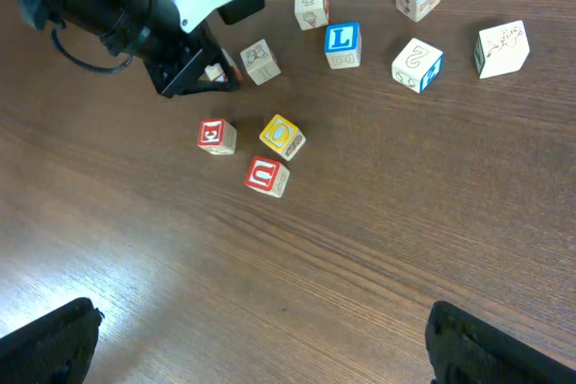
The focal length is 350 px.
Held up as a printed transparency and seen from its reverse side, which side of the pale block near x=418, y=63 would the red-faced block near x=269, y=174 be on, right or left?
=> right
Of the two ends of the x-interval covering the red-faced block near x=269, y=174 and the pale block near x=418, y=63, which, left or right, is set by the pale block near x=418, y=63?
=> right
